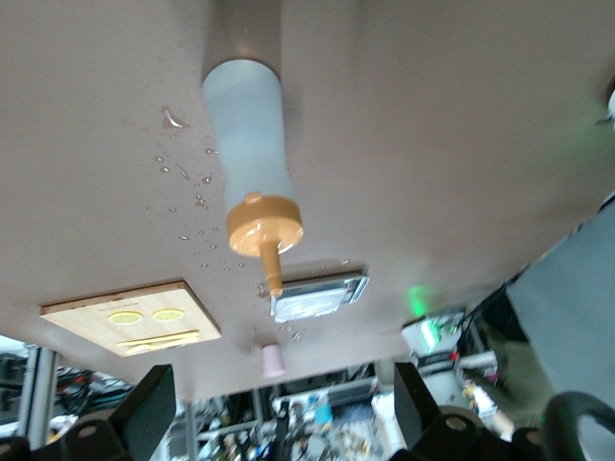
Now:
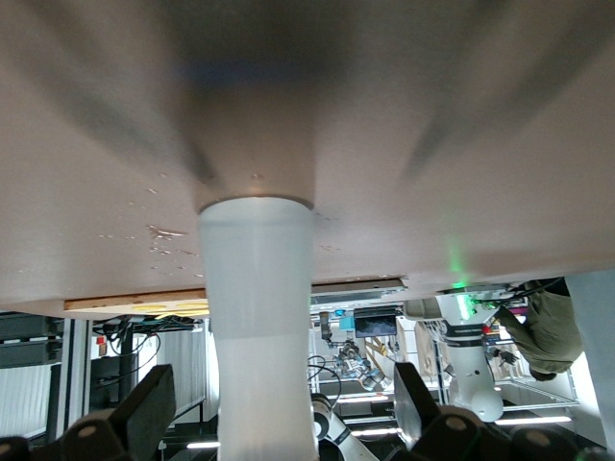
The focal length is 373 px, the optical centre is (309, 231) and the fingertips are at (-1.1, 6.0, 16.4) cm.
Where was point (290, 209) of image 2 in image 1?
[268, 76]
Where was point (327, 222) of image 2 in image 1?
[290, 115]
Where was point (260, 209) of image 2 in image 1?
[249, 72]
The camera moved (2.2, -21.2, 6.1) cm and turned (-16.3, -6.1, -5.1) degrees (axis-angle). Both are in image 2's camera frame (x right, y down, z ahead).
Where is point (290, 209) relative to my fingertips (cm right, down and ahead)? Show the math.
In image 1: (268, 76)
Lens distortion: small
With the camera's turn undone = (268, 76) rotated by (16.3, 6.1, 5.1) degrees = (326, -70)
Shift in y = -70 - 209 = -279 px
Pixels from centre = -70 - 231 = -301 px
Depth = (focal length × move down - pixels from centre × move ahead) / shift = (373 × (-21.2) - (-301) × 6.1) / (-279) = (-7907.6 - (-1836.1)) / (-279) = -6071.5 / (-279) = 21.8 cm
Right of the camera = (x - centre x) × depth / focal length = (290 - 309) × 21.8 / 373 = -1.1 cm
Down from the camera = (y - centre y) × depth / focal length = (209 - 231) × 21.8 / 373 = -1.3 cm
Offset = (right, down, depth) - fingertips = (-1.1, -1.3, 21.8) - (-1.1, 6.0, 16.4) = (0.0, -7.3, 5.4) cm
Between the fingers? no
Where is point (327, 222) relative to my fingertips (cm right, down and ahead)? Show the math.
In image 1: (290, 115)
Lens distortion: small
With the camera's turn undone = (290, 115) rotated by (16.3, 6.1, 5.1) degrees = (347, -16)
Shift in y = -16 - 222 = -238 px
Pixels from centre = -16 - 231 = -247 px
Depth = (focal length × move down - pixels from centre × move ahead) / shift = (373 × (-21.2) - (-247) × 6.1) / (-238) = (-7907.6 - (-1506.7)) / (-238) = -6400.9 / (-238) = 26.9 cm
Right of the camera = (x - centre x) × depth / focal length = (327 - 309) × 26.9 / 373 = 1.3 cm
Down from the camera = (y - centre y) × depth / focal length = (222 - 231) × 26.9 / 373 = -0.6 cm
Offset = (right, down, depth) - fingertips = (1.3, -0.6, 26.9) - (-1.1, 6.0, 16.4) = (2.4, -6.6, 10.5) cm
Between the fingers? no
